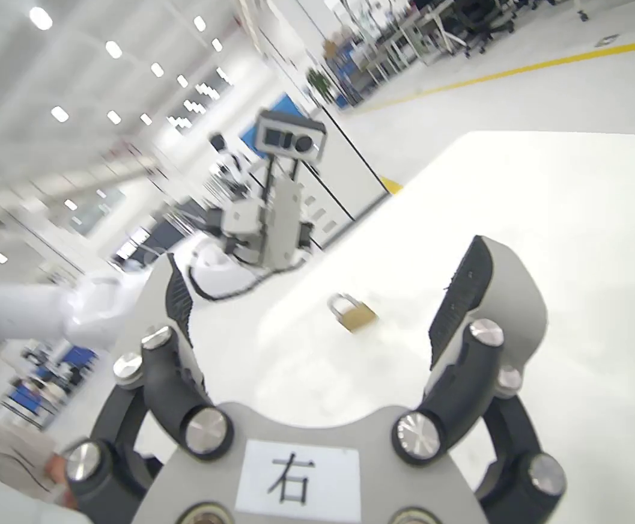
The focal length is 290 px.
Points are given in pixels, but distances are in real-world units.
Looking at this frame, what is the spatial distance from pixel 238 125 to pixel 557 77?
565.0 centimetres

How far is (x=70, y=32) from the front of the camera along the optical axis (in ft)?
10.210

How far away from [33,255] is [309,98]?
6575 mm

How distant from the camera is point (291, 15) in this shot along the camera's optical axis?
5198 mm

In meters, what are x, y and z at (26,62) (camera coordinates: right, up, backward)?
(-3.764, 2.562, -2.994)

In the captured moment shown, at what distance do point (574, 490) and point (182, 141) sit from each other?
7.342m

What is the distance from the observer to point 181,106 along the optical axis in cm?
580.7

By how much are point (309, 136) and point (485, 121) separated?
2564 millimetres

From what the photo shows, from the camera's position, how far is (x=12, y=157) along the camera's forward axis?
399.3 centimetres

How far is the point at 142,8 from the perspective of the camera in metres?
3.670

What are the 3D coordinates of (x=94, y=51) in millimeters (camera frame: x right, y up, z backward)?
(-3389, 3188, -3701)

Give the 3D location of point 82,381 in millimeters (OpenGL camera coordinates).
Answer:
(-4638, -2385, -5370)

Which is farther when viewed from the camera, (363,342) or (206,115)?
(206,115)

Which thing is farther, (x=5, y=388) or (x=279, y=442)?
(x=5, y=388)

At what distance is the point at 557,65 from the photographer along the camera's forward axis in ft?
6.771

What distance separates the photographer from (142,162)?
20.122 ft

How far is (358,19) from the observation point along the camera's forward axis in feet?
17.533

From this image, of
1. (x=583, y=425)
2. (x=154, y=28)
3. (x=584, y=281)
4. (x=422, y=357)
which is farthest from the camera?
(x=154, y=28)

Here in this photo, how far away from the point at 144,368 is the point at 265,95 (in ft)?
23.643

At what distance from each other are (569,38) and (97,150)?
24.925 feet

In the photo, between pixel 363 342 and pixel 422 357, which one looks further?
pixel 363 342

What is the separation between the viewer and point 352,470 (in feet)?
0.198

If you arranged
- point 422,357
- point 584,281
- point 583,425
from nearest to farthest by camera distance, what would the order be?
point 583,425
point 584,281
point 422,357
